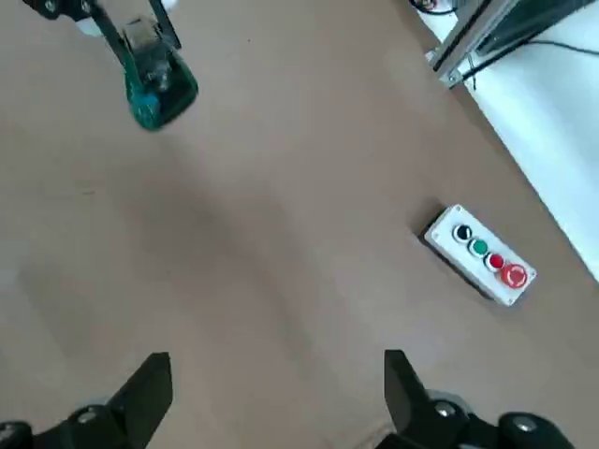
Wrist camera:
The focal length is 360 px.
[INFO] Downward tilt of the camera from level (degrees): 85
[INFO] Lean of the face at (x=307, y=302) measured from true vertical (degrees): 90
